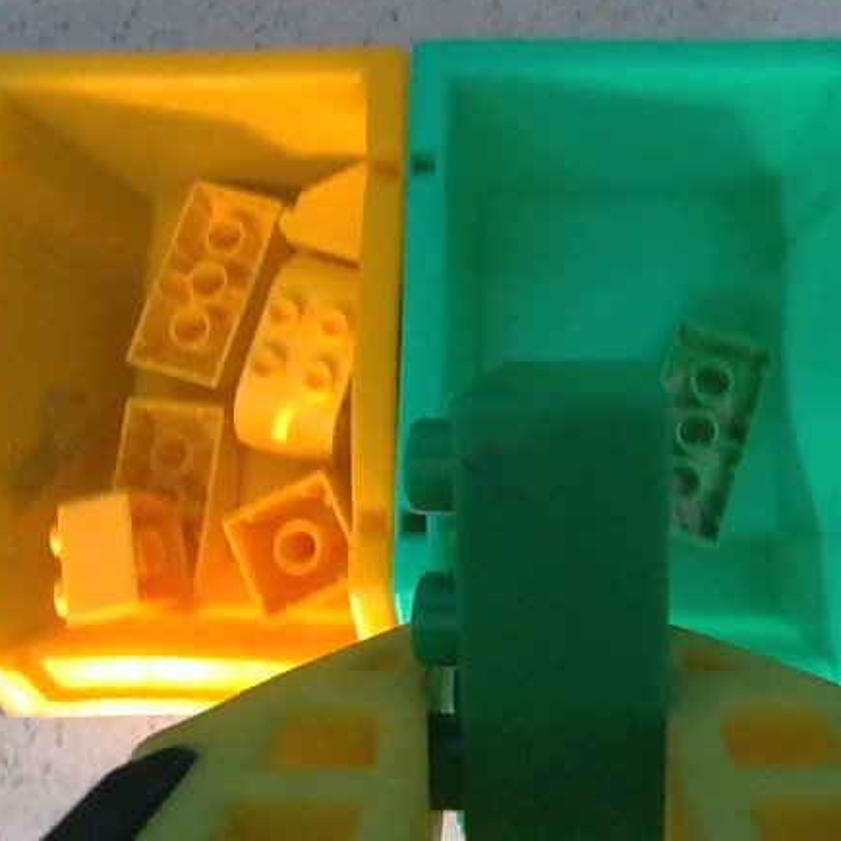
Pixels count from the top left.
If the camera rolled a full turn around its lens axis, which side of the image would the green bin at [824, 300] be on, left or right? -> right
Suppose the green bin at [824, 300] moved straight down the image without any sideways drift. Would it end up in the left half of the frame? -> no
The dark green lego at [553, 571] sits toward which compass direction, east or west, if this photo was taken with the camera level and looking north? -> east
